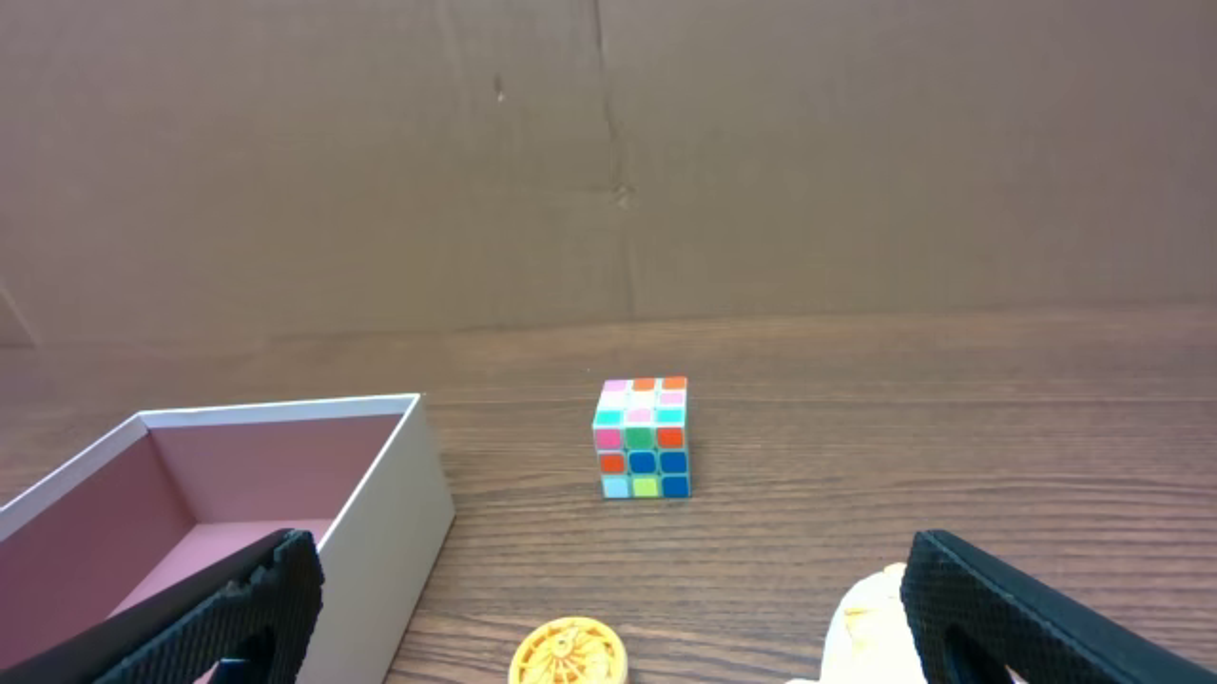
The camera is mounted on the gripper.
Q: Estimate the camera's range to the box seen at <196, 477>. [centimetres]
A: 39.9 centimetres
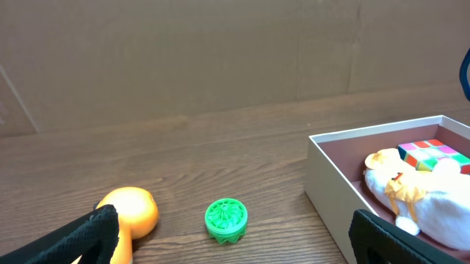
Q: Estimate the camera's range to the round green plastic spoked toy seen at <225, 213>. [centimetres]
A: 28.7 centimetres
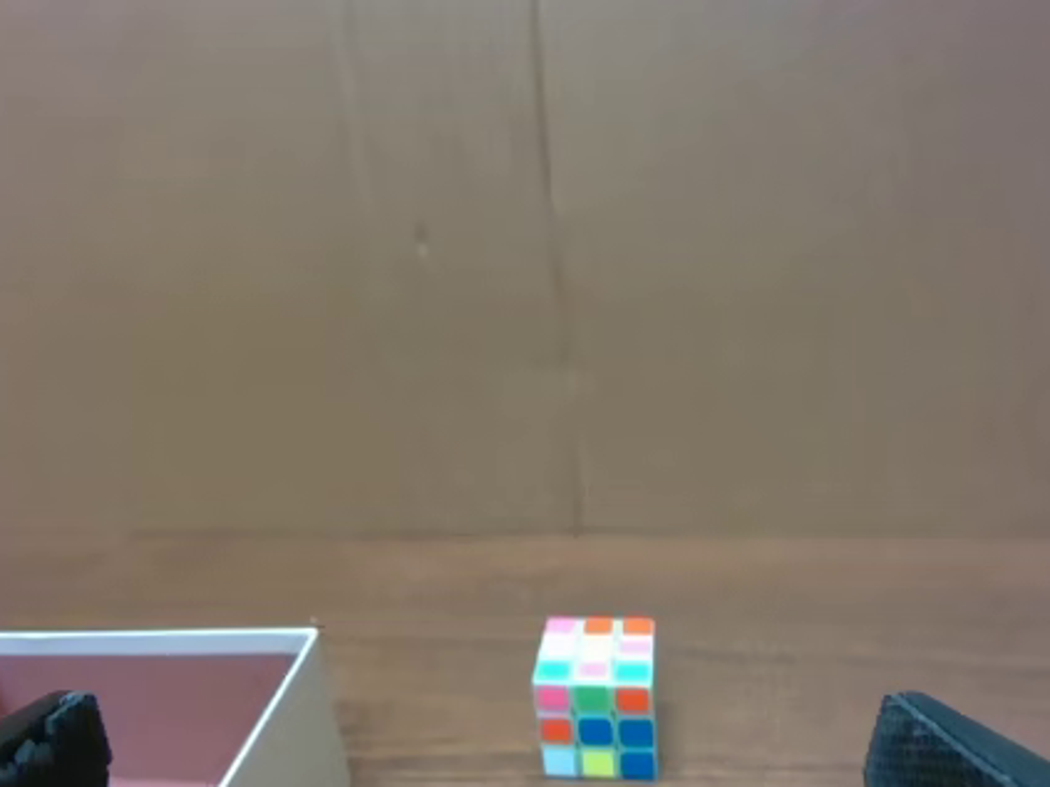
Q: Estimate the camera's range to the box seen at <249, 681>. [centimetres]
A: 38.6 centimetres
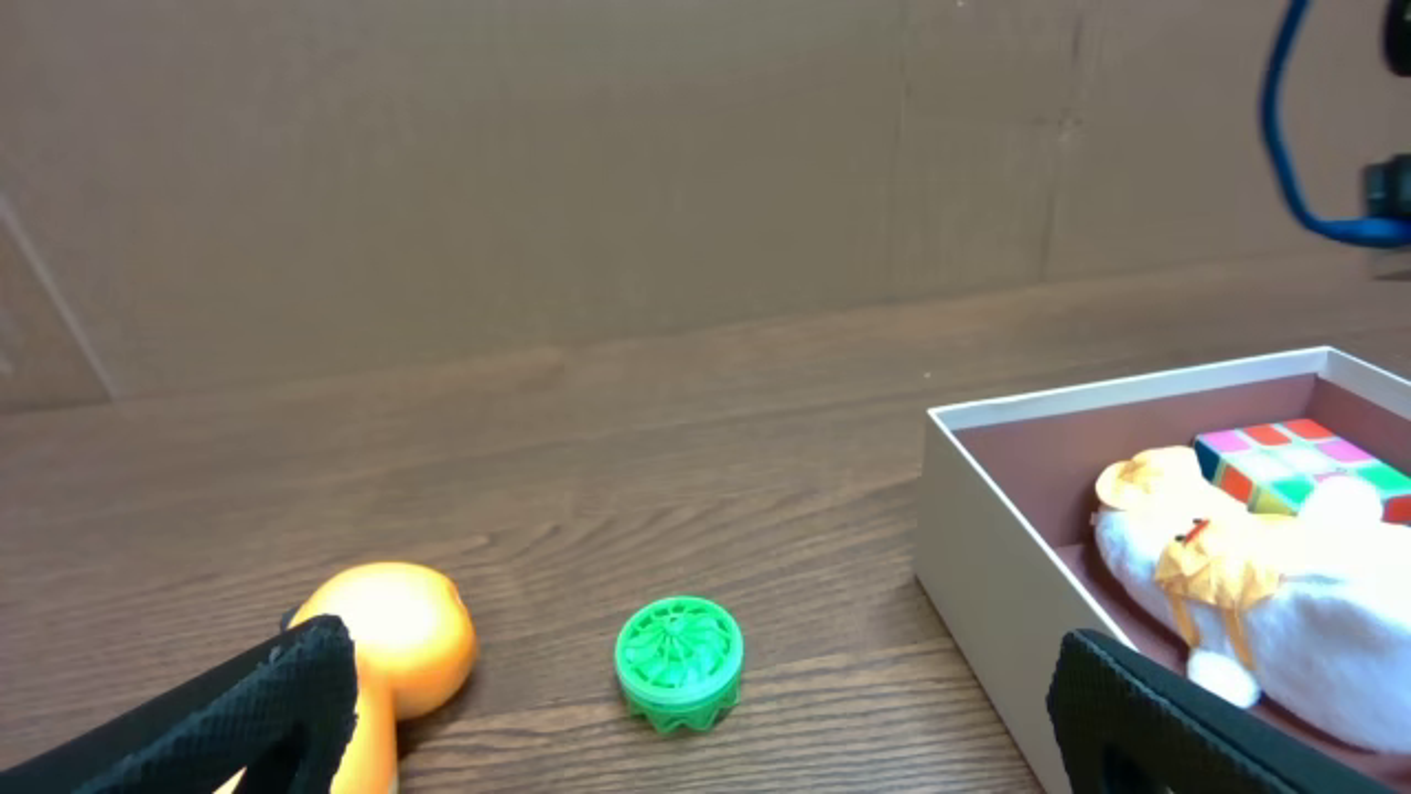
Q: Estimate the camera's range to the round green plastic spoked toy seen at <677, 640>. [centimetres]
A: 28.7 centimetres
